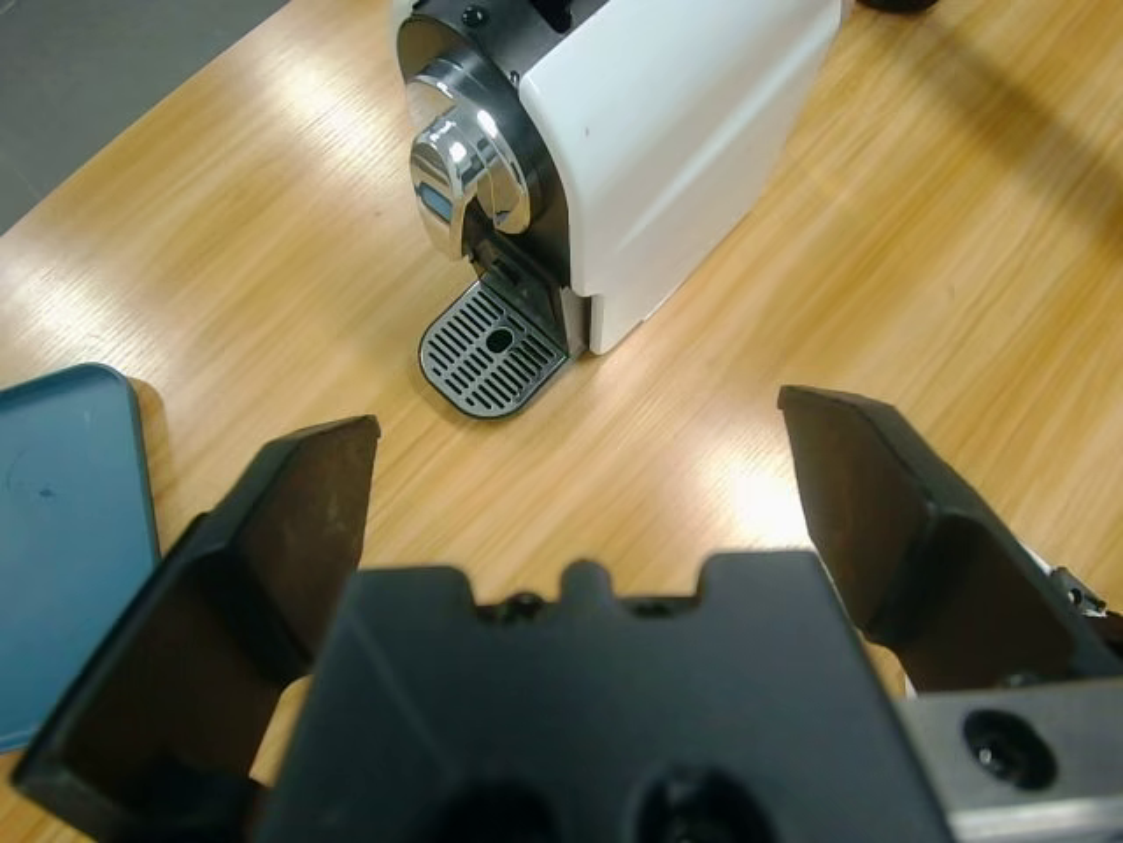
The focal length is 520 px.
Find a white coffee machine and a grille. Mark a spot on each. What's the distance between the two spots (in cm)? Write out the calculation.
White coffee machine: at (599, 139), depth ~ 19.0 cm
Grille: at (485, 355), depth ~ 34.6 cm
Difference across the image ~ 8.4 cm
Depth difference = 34.6 - 19.0 = 15.6 cm
Straight-line distance = sqrt(difference across the image**2 + depth difference**2) = sqrt(8.4**2 + 15.6**2) = 17.7 cm
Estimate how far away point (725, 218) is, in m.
0.352
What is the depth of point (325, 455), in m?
0.100
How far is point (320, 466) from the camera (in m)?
0.098
